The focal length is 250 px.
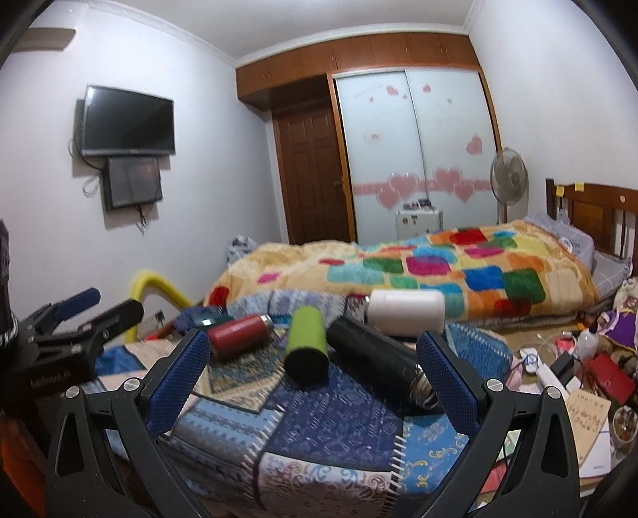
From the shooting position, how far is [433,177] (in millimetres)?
1896

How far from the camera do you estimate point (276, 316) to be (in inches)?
27.58

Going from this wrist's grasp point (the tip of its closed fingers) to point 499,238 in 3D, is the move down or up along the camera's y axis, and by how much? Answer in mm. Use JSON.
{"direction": "up", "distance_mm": 151}

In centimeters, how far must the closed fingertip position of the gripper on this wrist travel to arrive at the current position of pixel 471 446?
9.9

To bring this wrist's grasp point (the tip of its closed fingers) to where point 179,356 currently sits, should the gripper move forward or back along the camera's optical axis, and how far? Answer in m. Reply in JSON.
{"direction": "back", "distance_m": 0.046}

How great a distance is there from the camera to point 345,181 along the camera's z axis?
2.13 meters

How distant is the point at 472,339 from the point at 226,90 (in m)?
2.73

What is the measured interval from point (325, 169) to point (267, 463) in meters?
2.89

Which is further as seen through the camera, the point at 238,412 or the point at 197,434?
the point at 238,412

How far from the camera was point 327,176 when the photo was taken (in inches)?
109.12

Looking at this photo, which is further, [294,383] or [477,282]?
[477,282]

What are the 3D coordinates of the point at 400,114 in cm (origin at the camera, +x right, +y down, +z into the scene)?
(79.2, -134.1, 181.8)

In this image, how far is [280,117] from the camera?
271.4 centimetres

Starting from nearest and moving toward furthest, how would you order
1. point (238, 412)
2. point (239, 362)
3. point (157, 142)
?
1. point (238, 412)
2. point (239, 362)
3. point (157, 142)

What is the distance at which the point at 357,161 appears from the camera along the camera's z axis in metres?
2.08

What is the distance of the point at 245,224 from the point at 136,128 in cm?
144.4

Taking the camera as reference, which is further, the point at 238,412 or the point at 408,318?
the point at 408,318

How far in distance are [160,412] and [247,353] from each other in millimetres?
392

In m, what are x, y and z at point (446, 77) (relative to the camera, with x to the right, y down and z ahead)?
(1.248, -1.725, 1.528)

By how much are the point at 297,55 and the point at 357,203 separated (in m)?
1.70

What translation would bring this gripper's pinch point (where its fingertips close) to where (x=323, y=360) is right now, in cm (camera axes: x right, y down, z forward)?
(1.5, 9.4, 18.9)

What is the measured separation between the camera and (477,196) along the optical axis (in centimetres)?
179.5

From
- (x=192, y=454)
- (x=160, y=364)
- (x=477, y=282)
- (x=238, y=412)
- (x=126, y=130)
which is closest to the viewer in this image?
(x=160, y=364)

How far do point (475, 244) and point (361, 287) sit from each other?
2.060ft

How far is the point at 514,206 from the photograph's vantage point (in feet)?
4.84

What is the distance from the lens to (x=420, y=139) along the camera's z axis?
6.007 ft

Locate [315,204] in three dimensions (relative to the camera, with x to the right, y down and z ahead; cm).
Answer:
(4.6, -72.5, 291.8)
